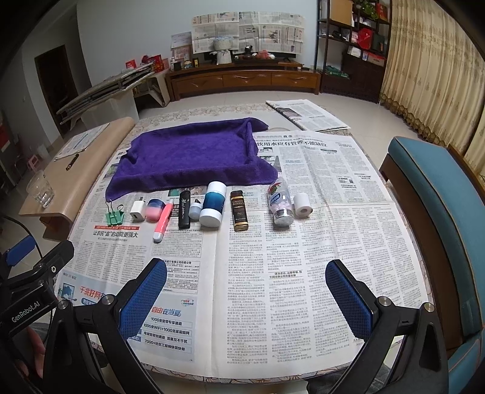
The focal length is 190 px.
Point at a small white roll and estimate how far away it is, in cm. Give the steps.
Pixel: (303, 208)
Opposite edges: (298, 193), (305, 217)
Span in pixels = √((305 - 298)² + (217 - 193)²) = 25 px
Real span ≈ 4.3 cm
Depth = focal length · real span / span in pixels = 190 · 4.3 / 25 = 32.7 cm
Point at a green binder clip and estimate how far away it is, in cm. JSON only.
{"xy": [115, 218], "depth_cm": 31.3}
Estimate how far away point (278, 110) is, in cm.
58.6
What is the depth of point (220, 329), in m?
0.208
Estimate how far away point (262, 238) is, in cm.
29.4
